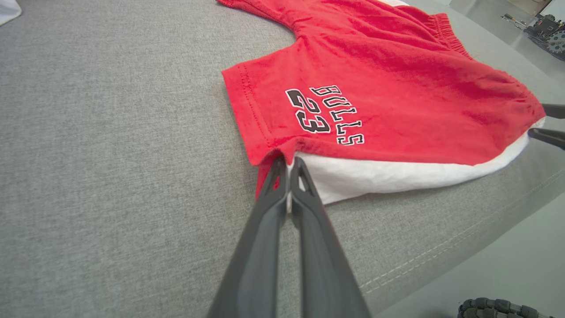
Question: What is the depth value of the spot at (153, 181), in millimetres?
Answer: about 118 millimetres

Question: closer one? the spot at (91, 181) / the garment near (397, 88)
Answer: the spot at (91, 181)

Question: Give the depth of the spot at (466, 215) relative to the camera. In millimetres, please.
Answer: about 166 millimetres

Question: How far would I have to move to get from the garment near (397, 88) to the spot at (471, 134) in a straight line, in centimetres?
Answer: about 7.7 centimetres

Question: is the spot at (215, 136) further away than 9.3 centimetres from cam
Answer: yes

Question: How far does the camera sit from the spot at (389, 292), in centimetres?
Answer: about 12.7 centimetres

